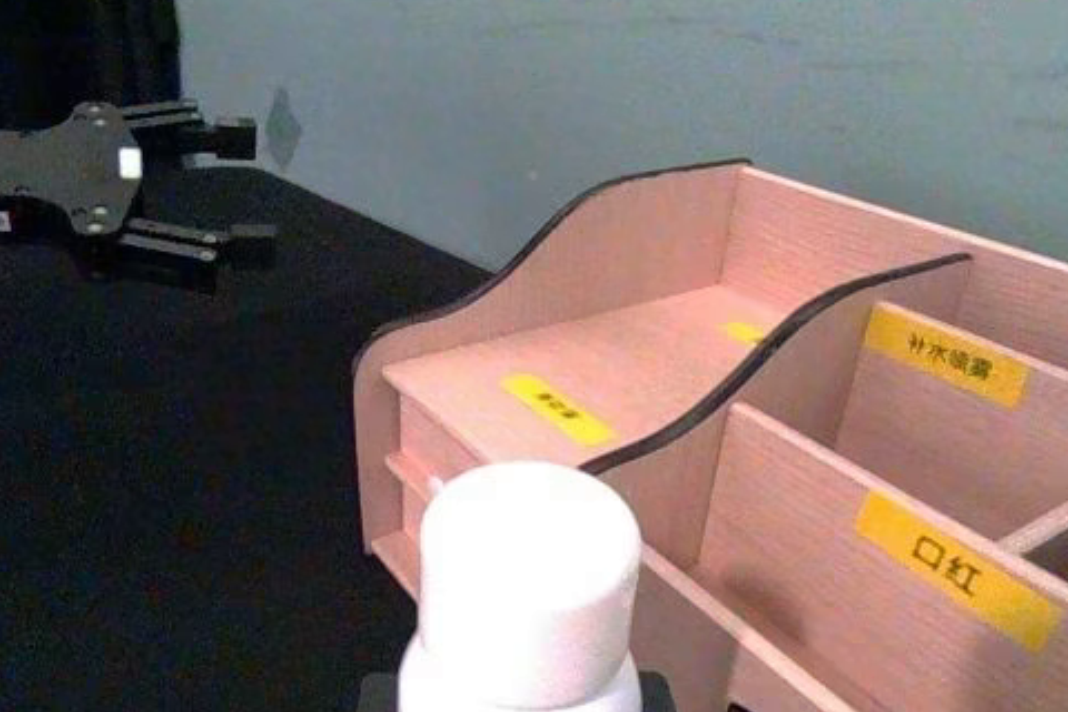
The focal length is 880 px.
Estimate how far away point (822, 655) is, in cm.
25.0
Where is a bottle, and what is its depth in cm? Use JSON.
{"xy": [519, 695], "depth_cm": 12.6}
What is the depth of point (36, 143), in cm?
35.5
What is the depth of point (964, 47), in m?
0.357
